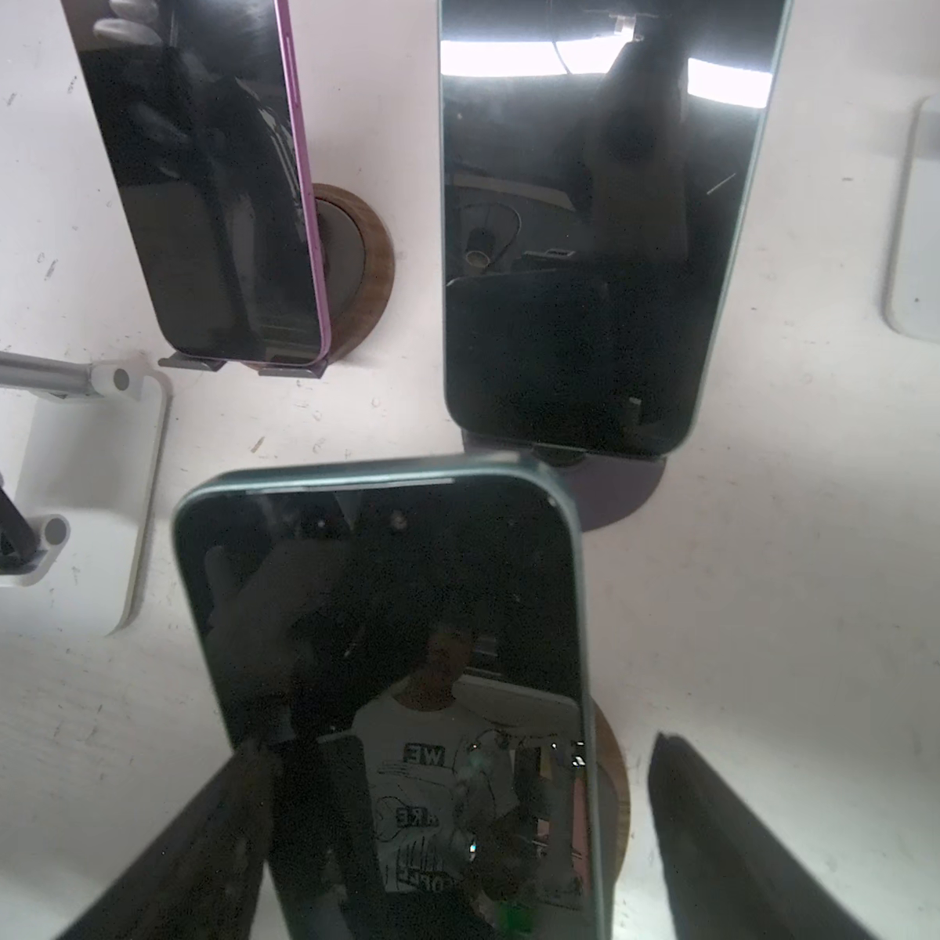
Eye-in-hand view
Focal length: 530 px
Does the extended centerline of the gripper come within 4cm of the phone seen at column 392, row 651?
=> yes
